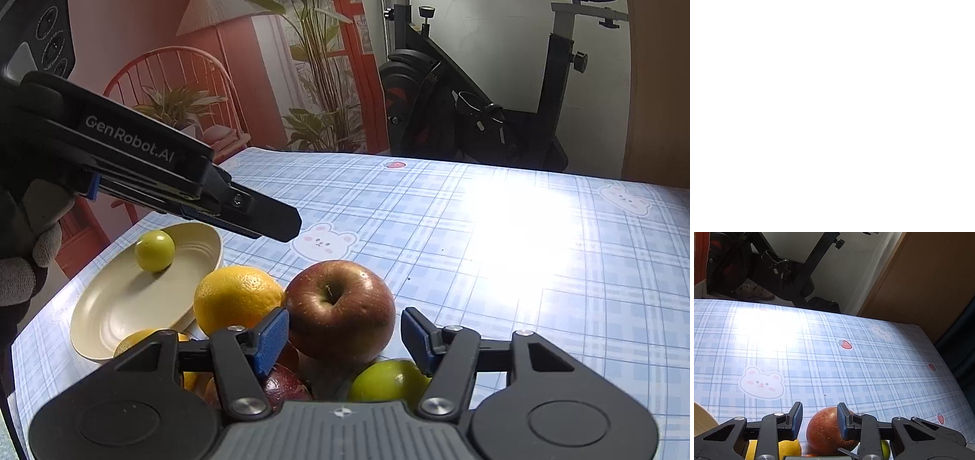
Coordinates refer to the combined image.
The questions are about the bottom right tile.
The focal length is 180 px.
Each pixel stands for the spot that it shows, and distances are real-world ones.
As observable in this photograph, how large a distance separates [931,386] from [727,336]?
1.472 ft

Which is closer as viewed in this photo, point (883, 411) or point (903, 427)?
point (903, 427)

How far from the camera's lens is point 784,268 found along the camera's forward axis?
2.231ft

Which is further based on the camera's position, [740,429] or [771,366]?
[771,366]

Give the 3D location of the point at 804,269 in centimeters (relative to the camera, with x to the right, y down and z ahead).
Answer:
(-14.1, -39.2, 84.0)

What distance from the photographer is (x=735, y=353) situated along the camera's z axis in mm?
249

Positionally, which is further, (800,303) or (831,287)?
(831,287)

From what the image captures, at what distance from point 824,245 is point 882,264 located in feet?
0.983

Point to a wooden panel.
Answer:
(930, 273)

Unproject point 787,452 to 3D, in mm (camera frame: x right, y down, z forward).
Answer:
(-41, 96, 136)

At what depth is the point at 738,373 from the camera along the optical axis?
0.752 feet

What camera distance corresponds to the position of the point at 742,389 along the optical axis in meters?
0.215

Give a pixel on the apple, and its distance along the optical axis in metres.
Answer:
(824, 432), 0.163 metres

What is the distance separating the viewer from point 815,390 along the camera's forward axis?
0.855 feet

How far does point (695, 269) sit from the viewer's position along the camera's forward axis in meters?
0.670

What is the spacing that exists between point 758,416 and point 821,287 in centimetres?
111.8

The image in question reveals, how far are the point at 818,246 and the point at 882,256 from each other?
0.982ft

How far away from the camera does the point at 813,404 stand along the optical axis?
24.5 centimetres

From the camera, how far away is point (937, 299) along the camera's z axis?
1.708 ft
